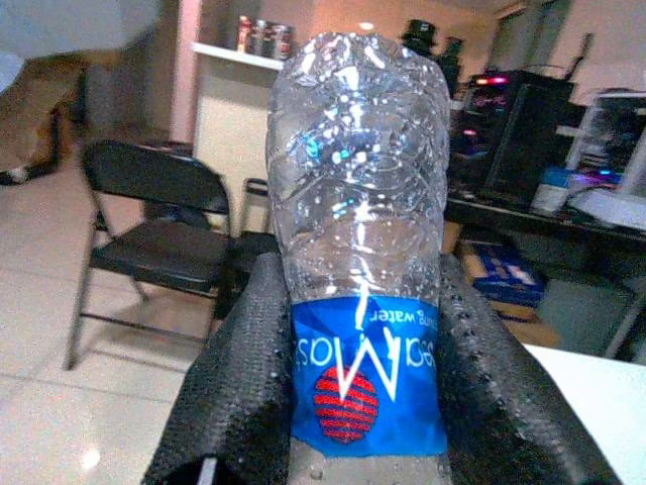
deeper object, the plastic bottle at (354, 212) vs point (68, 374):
point (68, 374)
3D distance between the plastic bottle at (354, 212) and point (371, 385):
3 cm
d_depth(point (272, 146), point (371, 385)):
3 cm
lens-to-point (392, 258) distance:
7 cm
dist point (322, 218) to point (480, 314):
3 cm
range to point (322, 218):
8 cm
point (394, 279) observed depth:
7 cm
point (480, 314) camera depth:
7 cm
